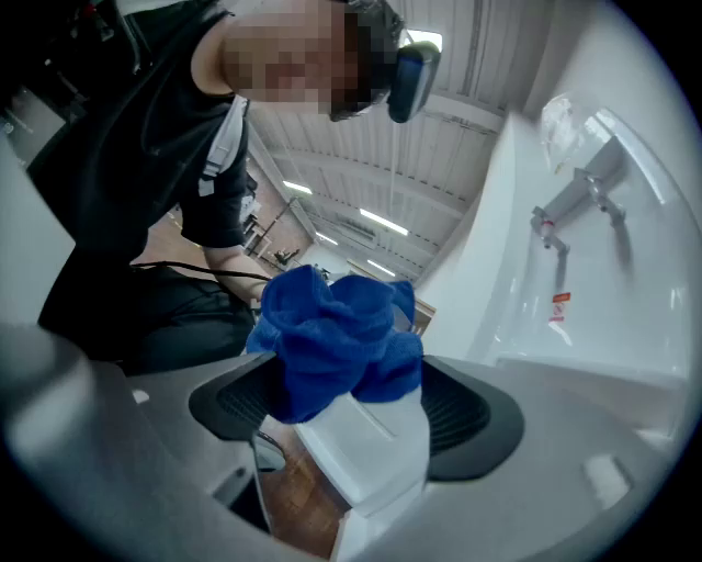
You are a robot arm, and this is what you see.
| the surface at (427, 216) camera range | 310 centimetres. |
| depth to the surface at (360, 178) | 317 centimetres. |
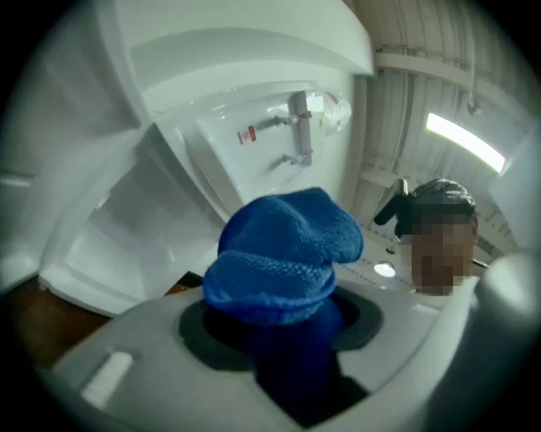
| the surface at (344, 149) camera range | 133 centimetres. |
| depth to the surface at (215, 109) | 16 centimetres. |
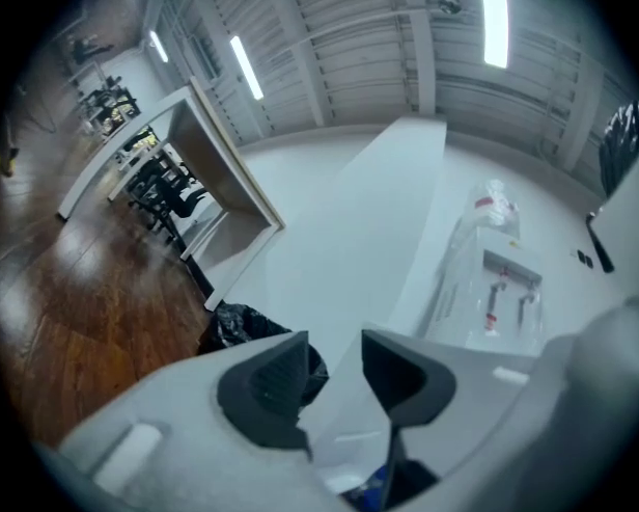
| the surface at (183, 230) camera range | 182 centimetres. |
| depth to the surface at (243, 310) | 30 centimetres. |
